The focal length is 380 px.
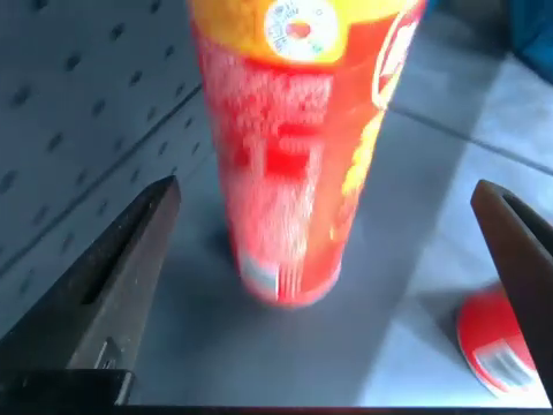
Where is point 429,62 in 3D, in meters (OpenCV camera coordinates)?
(0.151, -0.143, 0.367)

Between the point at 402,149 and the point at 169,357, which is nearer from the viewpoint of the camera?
the point at 169,357

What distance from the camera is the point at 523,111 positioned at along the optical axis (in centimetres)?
33.3

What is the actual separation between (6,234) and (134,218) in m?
0.107

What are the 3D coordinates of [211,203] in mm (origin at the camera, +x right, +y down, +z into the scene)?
(-43, -2, 250)

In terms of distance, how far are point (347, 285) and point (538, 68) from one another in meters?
0.310

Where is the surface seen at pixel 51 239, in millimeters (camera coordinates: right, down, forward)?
(-113, 16, 192)

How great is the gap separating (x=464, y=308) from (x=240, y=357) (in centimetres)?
12.8

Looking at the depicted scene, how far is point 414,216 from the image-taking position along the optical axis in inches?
10.17

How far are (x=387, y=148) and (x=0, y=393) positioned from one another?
10.98 inches

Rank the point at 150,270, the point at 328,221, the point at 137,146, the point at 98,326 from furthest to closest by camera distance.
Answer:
1. the point at 137,146
2. the point at 328,221
3. the point at 150,270
4. the point at 98,326

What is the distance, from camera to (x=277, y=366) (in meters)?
0.197

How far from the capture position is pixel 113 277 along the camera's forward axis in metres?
0.083

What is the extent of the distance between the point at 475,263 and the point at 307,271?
0.127 m

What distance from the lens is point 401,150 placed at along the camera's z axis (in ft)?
0.970

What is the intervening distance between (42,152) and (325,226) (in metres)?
0.128

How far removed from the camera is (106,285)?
0.081 m

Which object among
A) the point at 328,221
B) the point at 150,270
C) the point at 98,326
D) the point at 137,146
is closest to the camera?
the point at 98,326

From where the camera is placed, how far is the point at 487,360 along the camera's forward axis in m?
0.181

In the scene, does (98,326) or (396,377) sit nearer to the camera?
(98,326)

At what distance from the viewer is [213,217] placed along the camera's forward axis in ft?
0.802

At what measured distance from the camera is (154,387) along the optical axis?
0.619 ft

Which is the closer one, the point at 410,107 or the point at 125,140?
the point at 125,140
